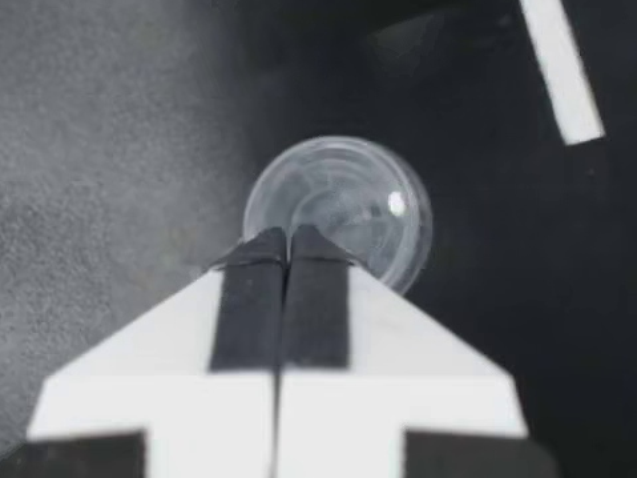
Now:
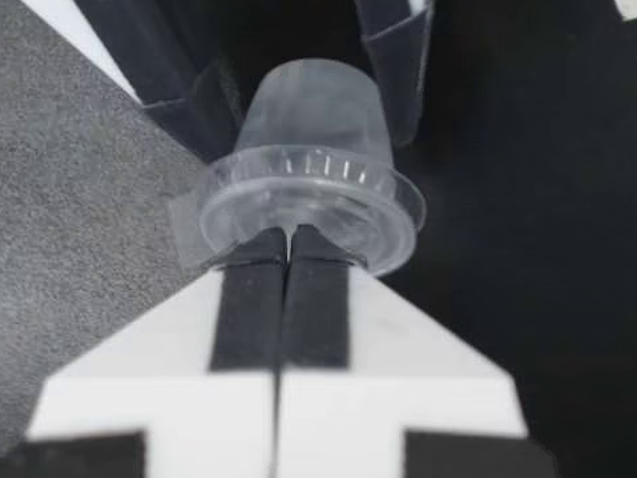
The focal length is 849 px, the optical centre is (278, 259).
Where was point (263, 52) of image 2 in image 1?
[274, 146]
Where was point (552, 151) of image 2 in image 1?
[506, 245]
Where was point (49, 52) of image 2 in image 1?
[90, 131]
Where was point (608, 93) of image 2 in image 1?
[553, 202]
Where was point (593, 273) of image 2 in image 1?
[535, 347]
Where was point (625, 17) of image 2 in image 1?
[567, 142]
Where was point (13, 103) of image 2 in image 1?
[56, 171]
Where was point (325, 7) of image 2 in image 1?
[327, 113]
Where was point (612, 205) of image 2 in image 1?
[552, 292]
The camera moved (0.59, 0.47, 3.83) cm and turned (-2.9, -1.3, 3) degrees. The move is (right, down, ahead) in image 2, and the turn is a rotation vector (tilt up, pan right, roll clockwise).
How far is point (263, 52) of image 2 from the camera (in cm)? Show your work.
Match in image 1: (274, 146)
Lens distortion: small
Corrected for the turn = (274, 146) rotated by (2.9, 1.3, -3) degrees = (286, 102)
Disparity in y = 102 - 52 = 50 px
Pixels from centre = 102 - 259 = -157 px
Depth = (focal length * move down - pixels from centre * move ahead) / disparity = (849 * 0.47 - (-157) * 3.83) / 50 = (399.03 - (-601.31)) / 50 = 1000.34 / 50 = 20.0 cm
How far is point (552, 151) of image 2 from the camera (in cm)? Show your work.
Match in image 1: (506, 245)
Lens distortion: small
Corrected for the turn = (506, 245) rotated by (2.9, 1.3, -3) degrees = (525, 189)
Disparity in y = 189 - 151 = 38 px
Pixels from centre = 189 - 259 = -70 px
Depth = (focal length * move down - pixels from centre * move ahead) / disparity = (849 * 0.47 - (-70) * 3.83) / 38 = (399.03 - (-268.1)) / 38 = 667.13 / 38 = 17.6 cm
